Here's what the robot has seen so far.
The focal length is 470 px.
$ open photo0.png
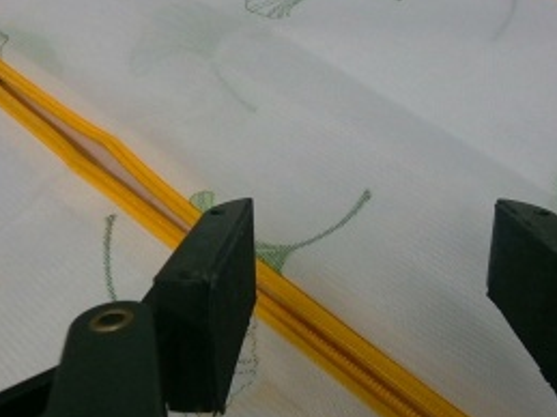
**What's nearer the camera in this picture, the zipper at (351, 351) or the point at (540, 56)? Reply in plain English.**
Should be the zipper at (351, 351).

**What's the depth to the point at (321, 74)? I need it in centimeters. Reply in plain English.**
About 16.1 centimetres from the camera.

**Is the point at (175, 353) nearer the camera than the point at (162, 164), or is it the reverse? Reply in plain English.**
Looks like the point at (175, 353).

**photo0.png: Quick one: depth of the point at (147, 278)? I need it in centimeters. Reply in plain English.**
It's 13.0 centimetres away.

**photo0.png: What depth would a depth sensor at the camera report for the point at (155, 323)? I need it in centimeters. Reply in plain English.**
Depth: 7.0 centimetres.

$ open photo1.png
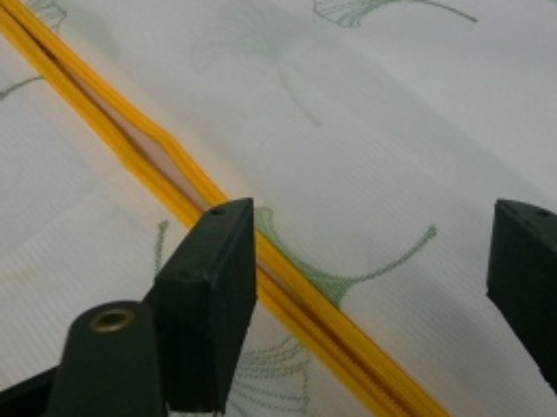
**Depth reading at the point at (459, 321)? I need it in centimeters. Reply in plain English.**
It's 11.3 centimetres away.

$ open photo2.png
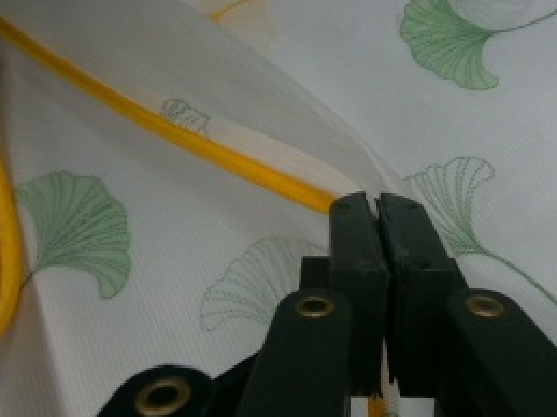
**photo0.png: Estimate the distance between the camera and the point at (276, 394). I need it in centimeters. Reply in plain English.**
About 11.1 centimetres from the camera.

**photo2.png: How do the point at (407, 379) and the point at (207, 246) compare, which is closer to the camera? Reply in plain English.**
Closer: the point at (407, 379)

